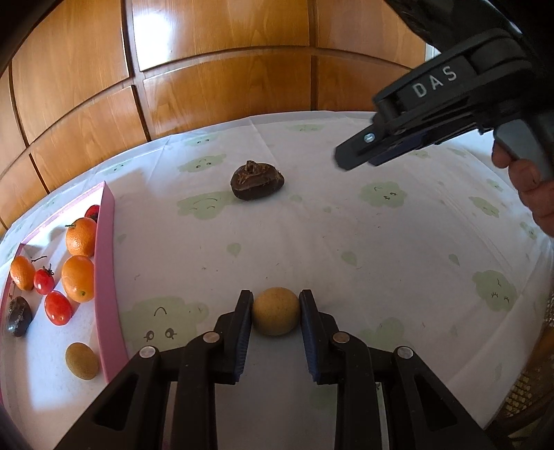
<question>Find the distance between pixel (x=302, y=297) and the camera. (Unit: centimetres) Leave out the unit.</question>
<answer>11.1</answer>
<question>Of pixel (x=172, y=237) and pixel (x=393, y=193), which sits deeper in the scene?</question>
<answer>pixel (x=393, y=193)</answer>
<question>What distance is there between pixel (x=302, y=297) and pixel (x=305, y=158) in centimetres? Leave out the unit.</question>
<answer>19.8</answer>
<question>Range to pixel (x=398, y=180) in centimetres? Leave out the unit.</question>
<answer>22.0</answer>
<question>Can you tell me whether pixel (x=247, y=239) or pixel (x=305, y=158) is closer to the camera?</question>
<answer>pixel (x=247, y=239)</answer>
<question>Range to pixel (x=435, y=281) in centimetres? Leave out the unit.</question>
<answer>12.4</answer>
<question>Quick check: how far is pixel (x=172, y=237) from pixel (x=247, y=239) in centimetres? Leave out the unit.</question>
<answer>6.6</answer>
